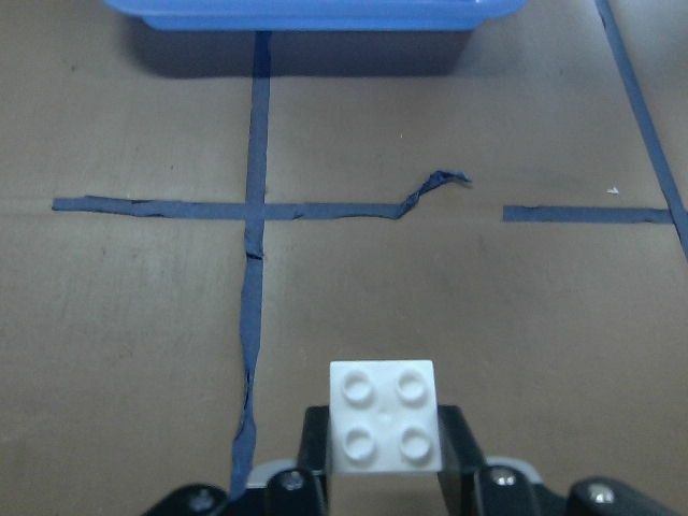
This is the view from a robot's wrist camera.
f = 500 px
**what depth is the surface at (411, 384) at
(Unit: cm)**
~14.9 cm.

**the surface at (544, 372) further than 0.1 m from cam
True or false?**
True.

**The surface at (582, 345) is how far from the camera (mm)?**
~245 mm.

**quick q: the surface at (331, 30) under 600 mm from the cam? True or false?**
True.

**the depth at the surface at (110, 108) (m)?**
~0.283 m.

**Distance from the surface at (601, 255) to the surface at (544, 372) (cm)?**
~7.7 cm.

